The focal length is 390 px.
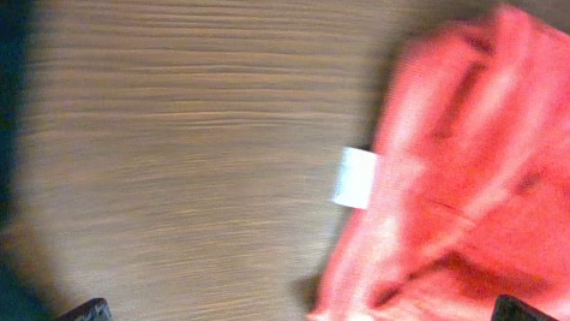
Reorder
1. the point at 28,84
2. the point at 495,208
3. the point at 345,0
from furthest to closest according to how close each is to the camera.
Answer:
the point at 495,208
the point at 345,0
the point at 28,84

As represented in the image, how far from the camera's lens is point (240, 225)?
219 mm

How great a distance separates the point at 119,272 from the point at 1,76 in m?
0.108

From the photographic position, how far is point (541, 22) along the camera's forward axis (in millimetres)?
233

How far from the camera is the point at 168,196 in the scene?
207mm

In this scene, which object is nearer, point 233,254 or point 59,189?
point 59,189

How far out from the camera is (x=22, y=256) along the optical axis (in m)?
0.198

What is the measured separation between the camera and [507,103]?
21.8cm

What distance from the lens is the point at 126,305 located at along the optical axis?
21.4 cm

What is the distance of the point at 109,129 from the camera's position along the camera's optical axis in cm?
19.5

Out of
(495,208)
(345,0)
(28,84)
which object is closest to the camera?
(28,84)

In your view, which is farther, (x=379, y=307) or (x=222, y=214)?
(x=379, y=307)

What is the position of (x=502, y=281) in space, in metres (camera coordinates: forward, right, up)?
(0.231, 0.135, -0.075)

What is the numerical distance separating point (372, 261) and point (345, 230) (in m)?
0.030

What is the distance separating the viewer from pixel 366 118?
0.222 m

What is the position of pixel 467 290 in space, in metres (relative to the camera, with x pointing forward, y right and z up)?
(0.231, 0.113, -0.080)

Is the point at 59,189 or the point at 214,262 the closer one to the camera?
the point at 59,189

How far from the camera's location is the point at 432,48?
21.6cm

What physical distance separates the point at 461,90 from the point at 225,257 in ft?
0.537

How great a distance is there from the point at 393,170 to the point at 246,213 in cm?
8.8

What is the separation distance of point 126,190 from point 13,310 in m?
0.077

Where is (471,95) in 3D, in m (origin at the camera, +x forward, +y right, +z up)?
(0.217, 0.106, 0.037)

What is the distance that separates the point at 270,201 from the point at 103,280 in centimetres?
9.8
